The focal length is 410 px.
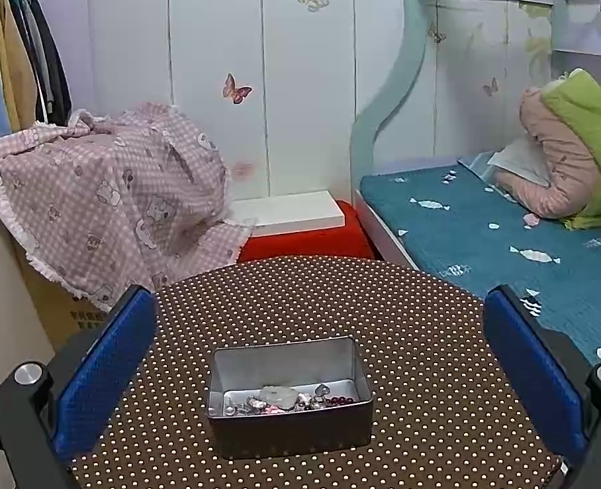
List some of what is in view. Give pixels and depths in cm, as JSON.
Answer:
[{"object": "small open metal tin", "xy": [291, 424], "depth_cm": 33.0}, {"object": "pink checked cloth", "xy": [108, 193], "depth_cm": 97.3}]

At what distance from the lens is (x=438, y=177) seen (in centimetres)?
178.1

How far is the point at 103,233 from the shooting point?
1016 millimetres

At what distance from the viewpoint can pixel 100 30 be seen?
1407 mm

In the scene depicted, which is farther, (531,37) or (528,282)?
(531,37)

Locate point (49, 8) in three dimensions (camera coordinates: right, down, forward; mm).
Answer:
(-1062, -909, 1243)

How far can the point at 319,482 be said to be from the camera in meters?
0.324

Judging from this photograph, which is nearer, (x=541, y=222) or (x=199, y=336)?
(x=199, y=336)

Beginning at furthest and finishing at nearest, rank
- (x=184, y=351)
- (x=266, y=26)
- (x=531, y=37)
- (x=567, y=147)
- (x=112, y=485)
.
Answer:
(x=531, y=37) → (x=266, y=26) → (x=567, y=147) → (x=184, y=351) → (x=112, y=485)

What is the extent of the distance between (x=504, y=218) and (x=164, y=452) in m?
1.381

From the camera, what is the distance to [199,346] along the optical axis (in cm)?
50.7

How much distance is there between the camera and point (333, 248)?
5.293ft

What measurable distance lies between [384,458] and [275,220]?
1.319 m

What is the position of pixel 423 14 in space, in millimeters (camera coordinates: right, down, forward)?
(545, -999, 1541)

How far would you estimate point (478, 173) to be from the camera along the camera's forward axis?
175.6cm

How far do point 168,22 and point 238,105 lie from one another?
18.61 inches

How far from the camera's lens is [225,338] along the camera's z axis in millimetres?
521

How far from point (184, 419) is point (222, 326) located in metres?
0.165
